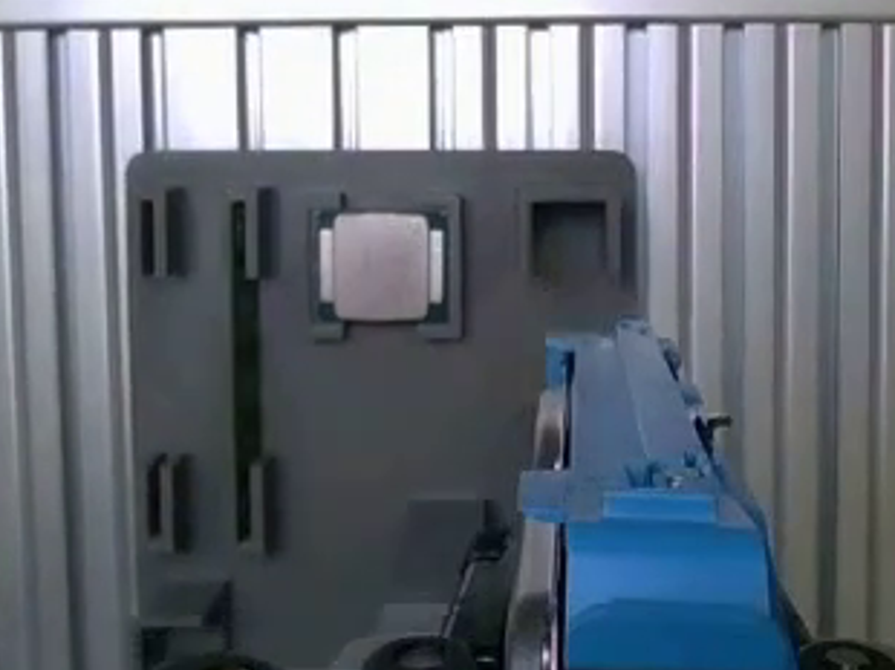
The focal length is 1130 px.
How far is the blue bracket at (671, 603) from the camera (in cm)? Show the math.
Physical size ≈ 1.9 cm
Endpoints: (564, 612), (780, 595)
Size in the image = √((780 - 564)² + (612 - 595)²) = 217 px
Distance from the camera = focal length · physical size / size in the image = 1130 · 1.9 / 217 = 9.9 cm
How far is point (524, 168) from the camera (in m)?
0.46
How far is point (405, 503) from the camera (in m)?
0.47
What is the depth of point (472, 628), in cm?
10.9
